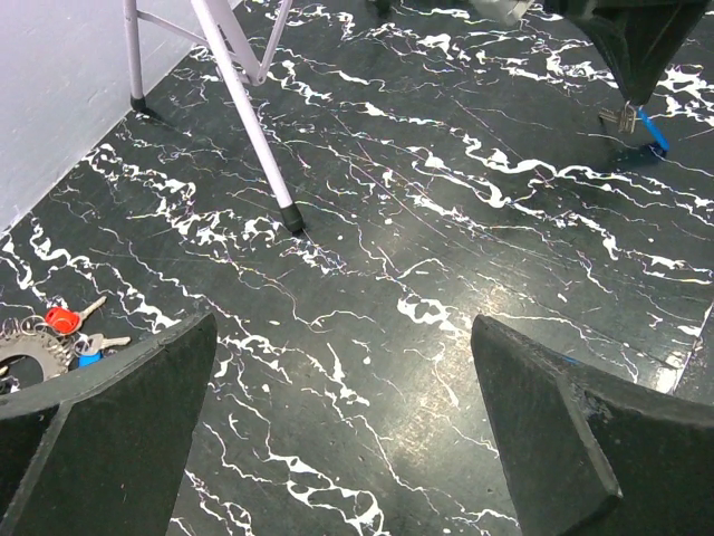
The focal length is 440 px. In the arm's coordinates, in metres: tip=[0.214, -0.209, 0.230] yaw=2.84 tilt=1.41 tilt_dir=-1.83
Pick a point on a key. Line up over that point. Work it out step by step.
Key: pixel (65, 321)
Spot straight below the gripper: (415, 435)
Gap right in the picture ≈ -0.361 m
Gap up in the picture ≈ 0.127 m
Picture right, in the arm's axes = (cos(yaw), sin(yaw)) = (cos(2.84), sin(2.84)) = (-0.955, 0.297)
Picture up, in the arm's axes = (-sin(yaw), cos(yaw)) = (-0.297, -0.955)
Move = gap right × picture right + gap up × picture up = -0.361 × (-0.955, 0.297) + 0.127 × (-0.297, -0.955) = (0.307, -0.229) m
Goal = tip + move = (0.214, -0.209) + (0.307, -0.229) = (0.521, -0.438) m
Length of the move = √(0.307² + (-0.229)²) = 0.383 m
Lined up before moving (within 0.02 m)? 0.383 ≥ 0.02, so no
